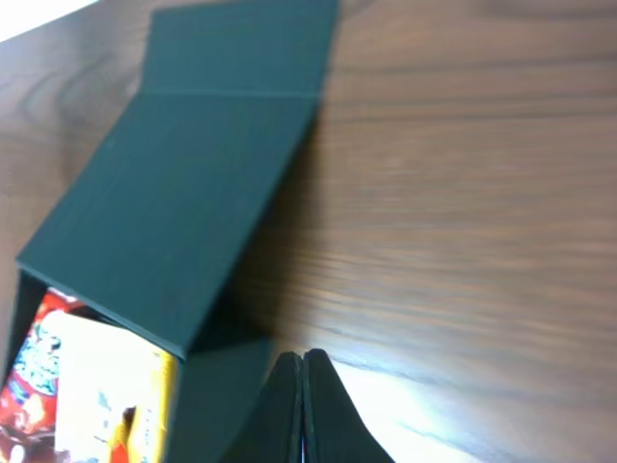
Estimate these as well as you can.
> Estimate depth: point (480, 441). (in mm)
About 215 millimeters.
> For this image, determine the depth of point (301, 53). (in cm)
About 28.6 centimeters.
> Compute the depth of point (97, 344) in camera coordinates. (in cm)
About 27.2 centimeters.
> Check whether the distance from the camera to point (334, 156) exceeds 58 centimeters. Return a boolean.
False
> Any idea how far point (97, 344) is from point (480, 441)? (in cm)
About 23.7 centimeters.
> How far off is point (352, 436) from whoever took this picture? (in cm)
About 6.1 centimeters.
